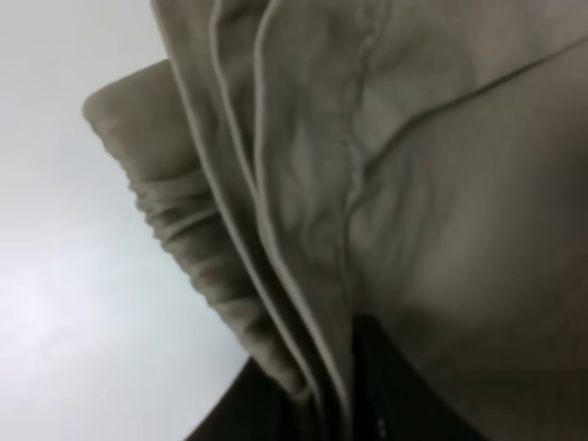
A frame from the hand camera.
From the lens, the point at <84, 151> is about 18.2 cm away.
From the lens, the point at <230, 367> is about 18.0 cm away.
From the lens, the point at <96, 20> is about 18.2 cm away.
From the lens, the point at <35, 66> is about 18.3 cm away.
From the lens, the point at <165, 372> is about 18.0 cm away.
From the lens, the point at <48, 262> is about 18.1 cm away.
